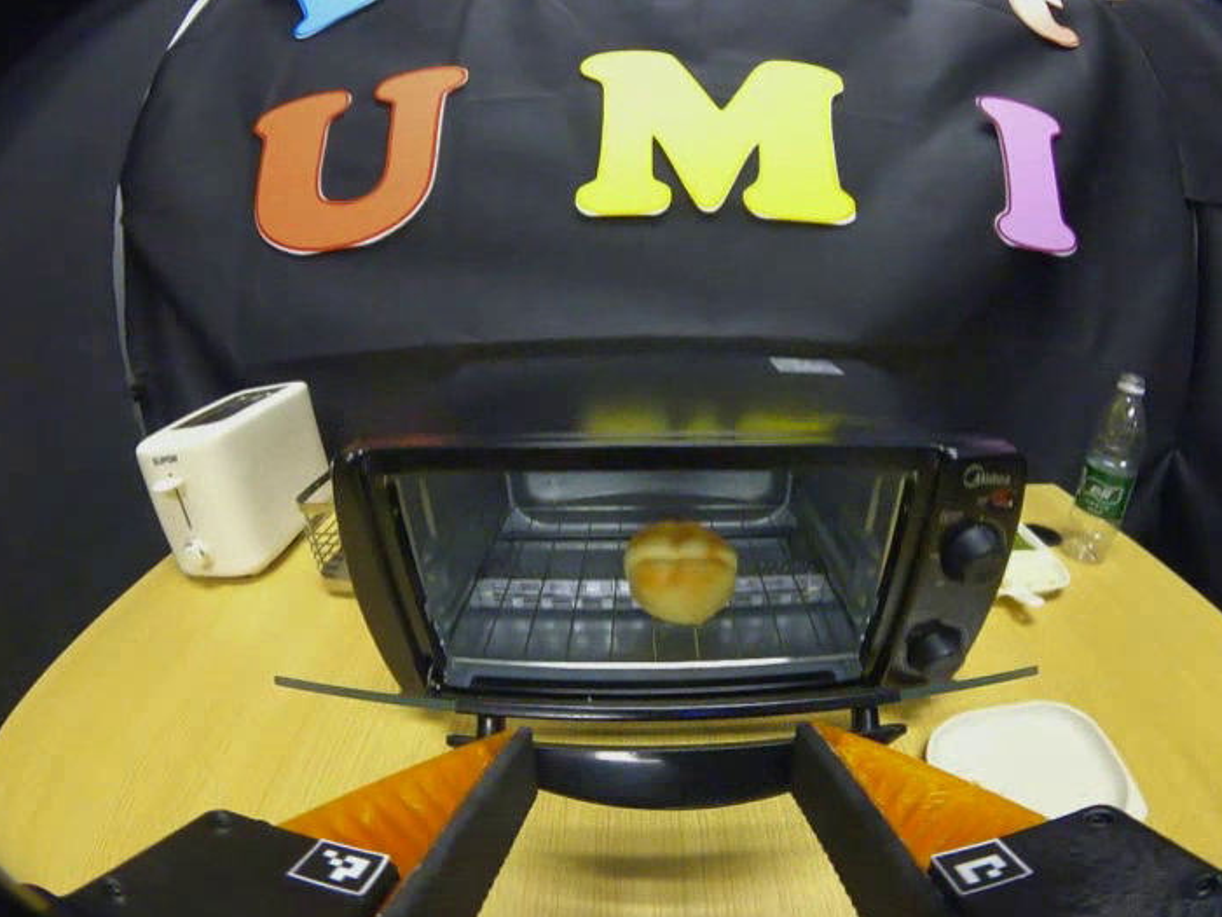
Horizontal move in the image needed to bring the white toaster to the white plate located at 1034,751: right.
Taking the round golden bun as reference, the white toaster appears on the left side in the photo.
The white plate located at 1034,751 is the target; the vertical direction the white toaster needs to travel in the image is down.
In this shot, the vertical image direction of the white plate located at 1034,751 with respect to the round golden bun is down.
